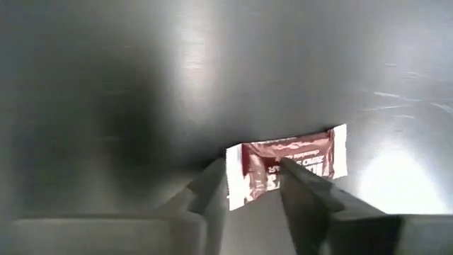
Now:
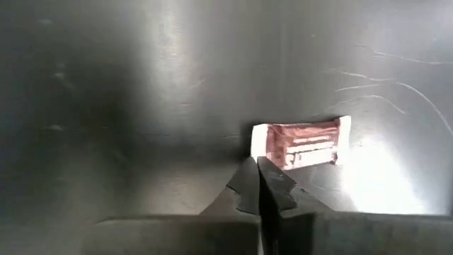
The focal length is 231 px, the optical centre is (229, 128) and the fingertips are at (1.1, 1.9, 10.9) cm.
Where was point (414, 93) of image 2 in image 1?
[447, 112]
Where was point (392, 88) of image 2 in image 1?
[423, 109]
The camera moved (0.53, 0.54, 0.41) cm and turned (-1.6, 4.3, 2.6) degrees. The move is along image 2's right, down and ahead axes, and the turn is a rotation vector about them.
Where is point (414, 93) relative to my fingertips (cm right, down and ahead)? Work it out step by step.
In image 1: (447, 112)
Lens distortion: small
Corrected for the turn = (447, 112) rotated by (1.6, -4.3, -2.6) degrees = (416, 98)
Parallax in y = 98 − 93 = 5 px, too small to triangulate
Depth ≈ 18.8 cm
Right of the camera ≈ 15.2 cm
Down from the camera ≈ -2.9 cm
From the fingertips = (right, down, depth) − fingertips = (15.2, -2.9, 18.8) − (1.1, 1.9, 10.9) = (14.1, -4.8, 7.9) cm
Would the fingertips close on that exact spot? no
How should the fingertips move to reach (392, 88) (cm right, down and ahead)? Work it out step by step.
In image 1: (423, 109)
Lens distortion: small
Corrected for the turn = (423, 109) rotated by (1.6, -4.3, -2.6) degrees = (395, 96)
Parallax in y = 96 − 88 = 8 px, too small to triangulate
Depth ≈ 17.1 cm
Right of the camera = (x − centre x) × depth ÷ focal length = (392 − 229) × 17.1 ÷ 231 = 12.1 cm
Down from the camera = (y − centre y) × depth ÷ focal length = (88 − 128) × 17.1 ÷ 231 = -3.0 cm
From the fingertips = (right, down, depth) − fingertips = (12.1, -3.0, 17.1) − (1.1, 1.9, 10.9) = (11.0, -4.9, 6.2) cm
Would the fingertips close on that exact spot? no
